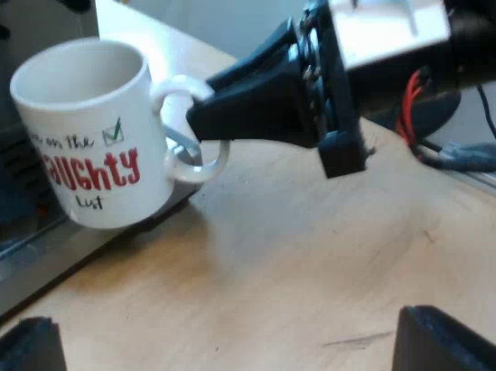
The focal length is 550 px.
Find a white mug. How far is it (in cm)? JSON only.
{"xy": [90, 135], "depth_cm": 30.0}
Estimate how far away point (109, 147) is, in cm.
30.9
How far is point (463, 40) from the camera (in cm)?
26.7
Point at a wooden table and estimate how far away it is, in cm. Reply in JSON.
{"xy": [296, 271], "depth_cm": 47.3}
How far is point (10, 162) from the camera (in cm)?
43.4
